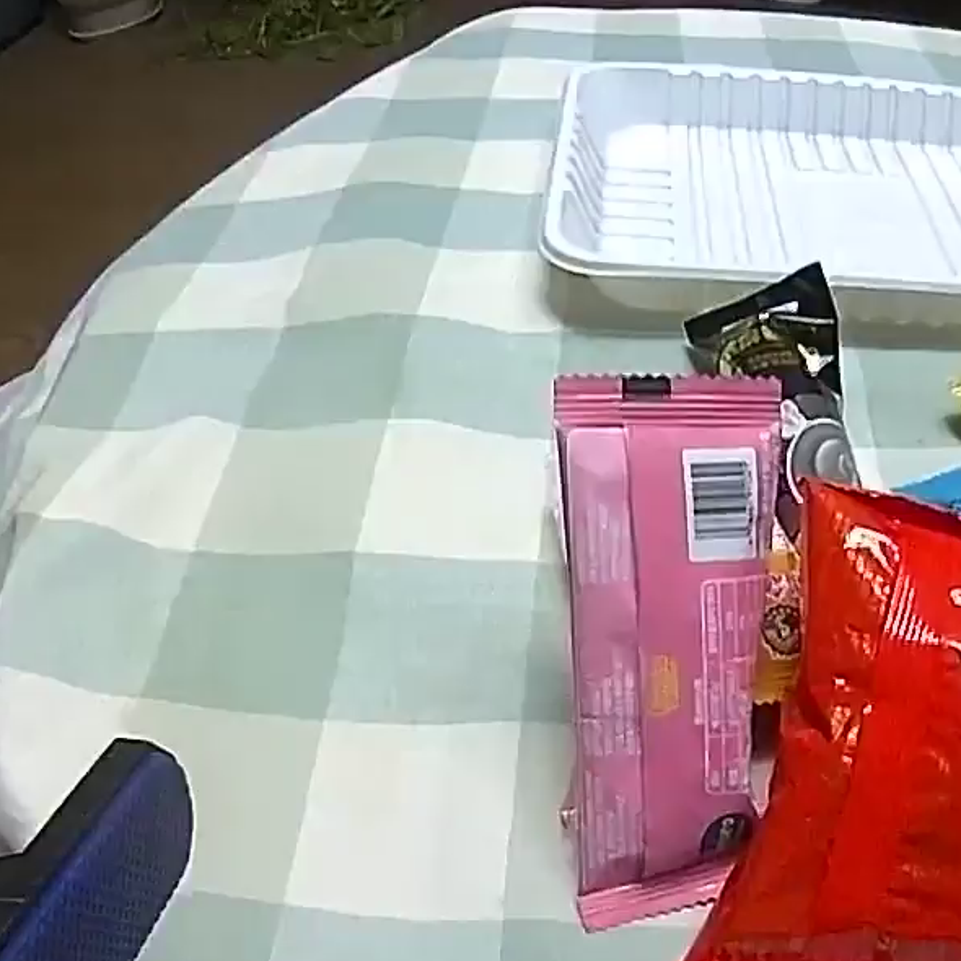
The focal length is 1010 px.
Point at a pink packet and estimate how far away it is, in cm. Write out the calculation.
Position in the image: (652, 629)
Edges: (570, 653), (757, 645)
Apparent size = sqrt((757 - 570)**2 + (653 - 645)**2) = 187 px
Real size ~ 4.1 cm
Depth = focal length * real size / apparent size = 1010 * 4.1 / 187 = 22.1 cm
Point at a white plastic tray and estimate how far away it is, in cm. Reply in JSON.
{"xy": [880, 189], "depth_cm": 46.3}
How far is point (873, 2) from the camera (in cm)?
195.8
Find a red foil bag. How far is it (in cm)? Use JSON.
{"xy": [896, 743], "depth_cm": 20.0}
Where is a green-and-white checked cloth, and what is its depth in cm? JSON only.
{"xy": [308, 434], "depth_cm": 33.2}
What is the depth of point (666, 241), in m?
0.424
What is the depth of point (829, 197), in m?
0.455
